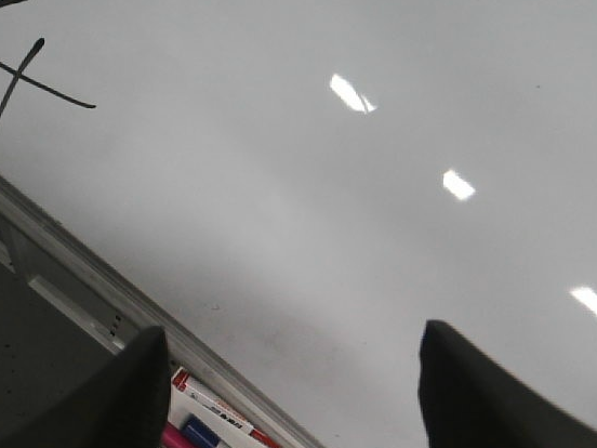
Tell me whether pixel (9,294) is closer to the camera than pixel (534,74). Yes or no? No.
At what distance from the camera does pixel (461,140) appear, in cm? ~26.2 cm.
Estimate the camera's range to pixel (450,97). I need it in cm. ~25.8 cm.
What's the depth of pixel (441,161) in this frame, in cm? ~26.7 cm.
